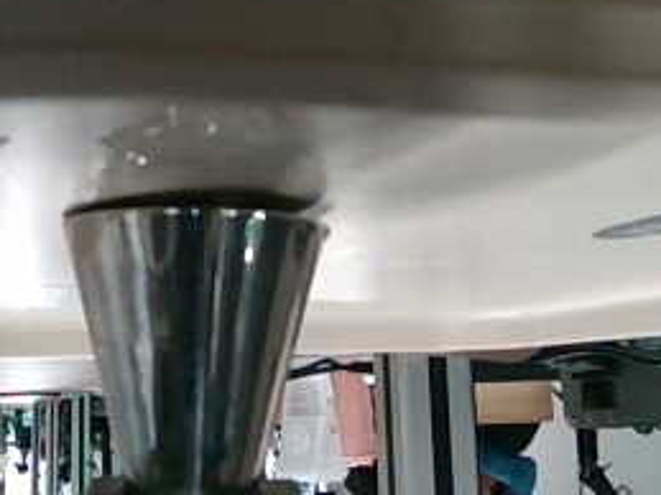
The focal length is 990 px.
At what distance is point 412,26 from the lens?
6.9 cm

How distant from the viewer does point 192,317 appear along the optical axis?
0.13 metres

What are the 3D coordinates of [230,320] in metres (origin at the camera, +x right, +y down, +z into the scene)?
(-0.014, 0.010, 0.135)

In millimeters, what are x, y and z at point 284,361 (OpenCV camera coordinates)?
(-7, 16, 146)

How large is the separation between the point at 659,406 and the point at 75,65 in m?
0.47

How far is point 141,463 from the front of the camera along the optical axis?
14.0cm

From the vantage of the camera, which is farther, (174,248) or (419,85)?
(174,248)

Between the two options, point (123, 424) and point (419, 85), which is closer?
point (419, 85)

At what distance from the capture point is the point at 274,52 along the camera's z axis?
66 mm

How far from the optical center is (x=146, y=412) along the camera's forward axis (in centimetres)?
13.8

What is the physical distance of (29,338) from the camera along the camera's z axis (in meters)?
0.33

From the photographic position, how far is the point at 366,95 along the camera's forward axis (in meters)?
0.07

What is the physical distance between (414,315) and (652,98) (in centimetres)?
29.5

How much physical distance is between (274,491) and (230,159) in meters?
0.06

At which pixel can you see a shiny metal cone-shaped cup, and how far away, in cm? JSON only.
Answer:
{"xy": [195, 317], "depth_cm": 13.4}

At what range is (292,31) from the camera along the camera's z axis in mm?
66

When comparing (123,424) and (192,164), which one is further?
(123,424)

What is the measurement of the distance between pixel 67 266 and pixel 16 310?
10.0 cm

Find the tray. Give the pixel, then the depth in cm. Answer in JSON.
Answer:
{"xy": [501, 88], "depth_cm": 7.2}
